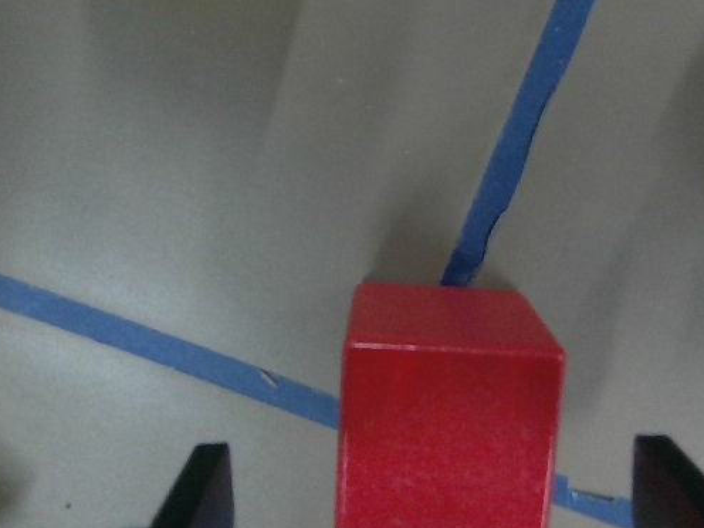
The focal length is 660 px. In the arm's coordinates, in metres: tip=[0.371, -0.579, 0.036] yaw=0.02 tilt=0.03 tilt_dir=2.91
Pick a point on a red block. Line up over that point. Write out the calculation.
Red block: pixel (453, 375)
Going straight down, the gripper lands at: (427, 453)
Offset right in the picture ≈ 0.006 m
Offset up in the picture ≈ 0.024 m
Picture right, in the arm's axes = (cos(yaw), sin(yaw)) = (cos(0.02), sin(0.02)) = (1.000, 0.020)
Picture up, in the arm's axes = (-sin(yaw), cos(yaw)) = (-0.020, 1.000)
Move = offset right * picture right + offset up * picture up = 0.006 * (1.000, 0.020) + 0.024 * (-0.020, 1.000) = (0.006, 0.024) m
New position = tip + move = (0.371, -0.579) + (0.006, 0.024) = (0.377, -0.555) m
Distance to move = sqrt(0.006^2 + 0.024^2) = 0.025 m
Lined up before moving (within 0.02 m)? 0.025 >= 0.02, so no
